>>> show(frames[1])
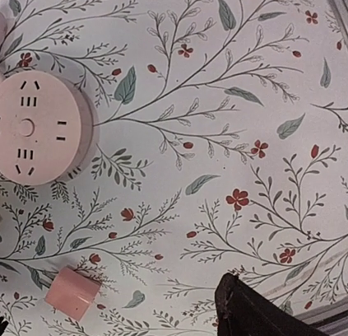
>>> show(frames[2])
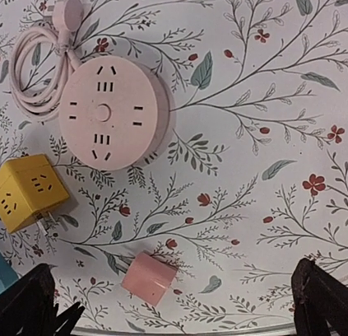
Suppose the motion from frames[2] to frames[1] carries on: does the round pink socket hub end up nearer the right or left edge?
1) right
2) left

2

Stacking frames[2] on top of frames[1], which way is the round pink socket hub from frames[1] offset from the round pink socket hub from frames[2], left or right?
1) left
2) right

1

